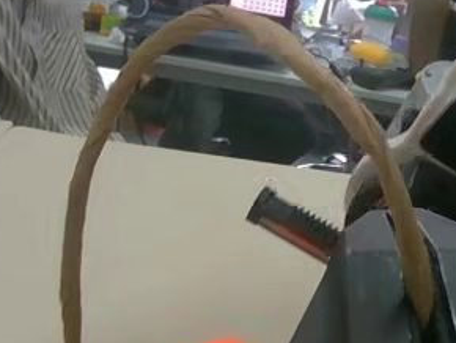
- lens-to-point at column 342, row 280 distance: 7.1 centimetres
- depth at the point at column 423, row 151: 18.7 centimetres
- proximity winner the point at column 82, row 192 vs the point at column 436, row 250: The point at column 436, row 250
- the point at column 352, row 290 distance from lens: 6.7 centimetres
